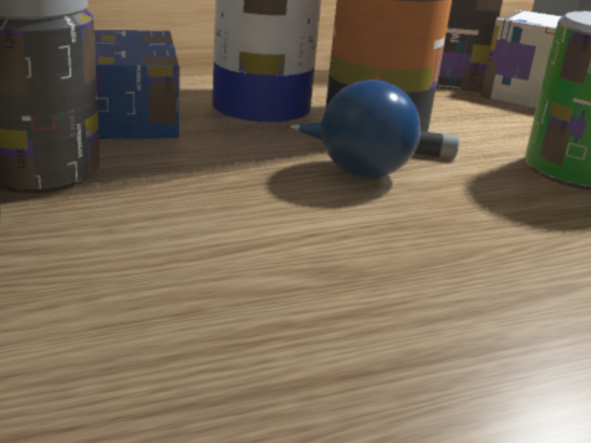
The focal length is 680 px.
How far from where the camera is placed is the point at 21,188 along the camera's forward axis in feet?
1.323

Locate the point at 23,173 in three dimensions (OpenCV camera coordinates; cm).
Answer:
(-16.5, -2.9, 39.9)

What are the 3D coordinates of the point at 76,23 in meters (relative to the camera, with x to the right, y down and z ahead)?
(-0.127, -0.115, 0.379)

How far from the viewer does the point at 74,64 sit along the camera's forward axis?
0.386 meters

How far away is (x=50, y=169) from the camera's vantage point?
40.3cm

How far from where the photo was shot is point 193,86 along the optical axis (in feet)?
2.072

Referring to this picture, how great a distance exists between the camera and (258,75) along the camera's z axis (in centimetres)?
54.0

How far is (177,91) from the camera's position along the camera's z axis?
49.4cm

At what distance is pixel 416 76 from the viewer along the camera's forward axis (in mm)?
522

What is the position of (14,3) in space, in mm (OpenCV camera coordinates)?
(-154, -119, 354)

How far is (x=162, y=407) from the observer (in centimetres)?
26.5

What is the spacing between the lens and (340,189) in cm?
45.4
